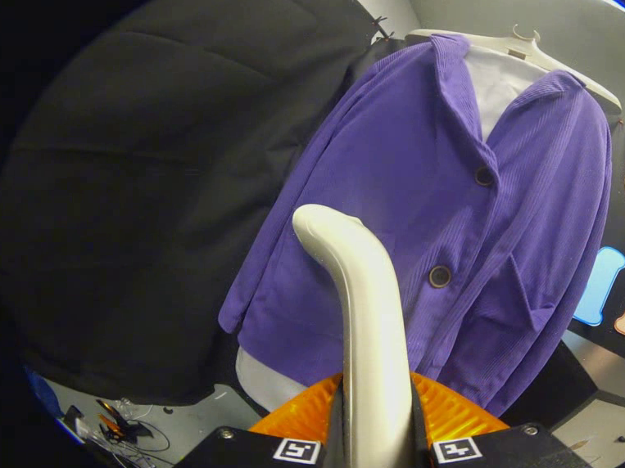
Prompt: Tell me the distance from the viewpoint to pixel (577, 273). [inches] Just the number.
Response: 7

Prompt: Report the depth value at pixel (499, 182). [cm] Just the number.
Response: 19

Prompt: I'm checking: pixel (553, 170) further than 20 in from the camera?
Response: No.

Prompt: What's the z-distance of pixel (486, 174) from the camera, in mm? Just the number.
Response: 201

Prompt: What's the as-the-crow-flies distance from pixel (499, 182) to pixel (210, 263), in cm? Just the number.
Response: 78

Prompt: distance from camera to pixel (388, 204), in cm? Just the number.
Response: 26

